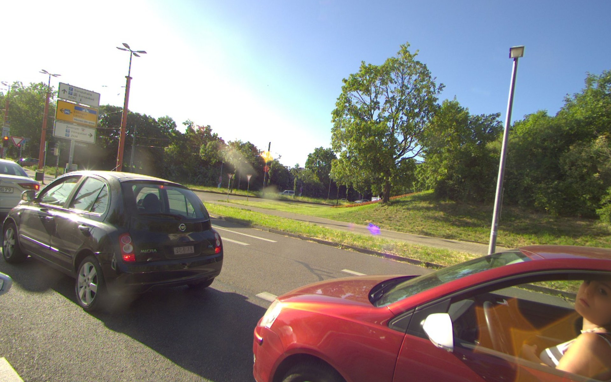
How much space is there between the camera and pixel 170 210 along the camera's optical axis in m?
3.84

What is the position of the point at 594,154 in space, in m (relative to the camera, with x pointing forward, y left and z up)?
(16.47, -15.06, 2.25)

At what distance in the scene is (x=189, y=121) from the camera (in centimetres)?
7517

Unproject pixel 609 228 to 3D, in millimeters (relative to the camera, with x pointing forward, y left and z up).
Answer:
(14673, -14159, -1280)

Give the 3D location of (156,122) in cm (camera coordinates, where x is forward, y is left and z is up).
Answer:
(7299, 3494, 1719)

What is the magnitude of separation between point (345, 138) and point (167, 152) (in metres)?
57.5

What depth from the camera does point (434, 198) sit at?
22.6 metres

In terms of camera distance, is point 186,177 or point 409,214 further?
point 186,177

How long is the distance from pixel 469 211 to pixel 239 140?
3513cm

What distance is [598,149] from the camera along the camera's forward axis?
1643cm

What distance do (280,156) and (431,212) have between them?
45.5 meters

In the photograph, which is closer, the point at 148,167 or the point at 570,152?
the point at 570,152

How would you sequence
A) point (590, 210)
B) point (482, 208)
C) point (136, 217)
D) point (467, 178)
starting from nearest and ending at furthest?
1. point (136, 217)
2. point (590, 210)
3. point (482, 208)
4. point (467, 178)

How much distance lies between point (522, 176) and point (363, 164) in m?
9.32

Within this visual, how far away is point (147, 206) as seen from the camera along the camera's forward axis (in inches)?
181

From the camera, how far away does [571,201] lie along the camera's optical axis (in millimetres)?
16770

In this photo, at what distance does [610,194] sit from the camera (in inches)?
595

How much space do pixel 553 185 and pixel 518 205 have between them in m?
1.96

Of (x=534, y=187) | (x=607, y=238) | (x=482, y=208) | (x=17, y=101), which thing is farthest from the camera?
(x=17, y=101)

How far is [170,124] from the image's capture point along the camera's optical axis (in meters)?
74.4

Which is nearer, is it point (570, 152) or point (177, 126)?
point (570, 152)

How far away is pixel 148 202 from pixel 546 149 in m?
23.3

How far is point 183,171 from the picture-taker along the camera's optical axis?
2866 inches
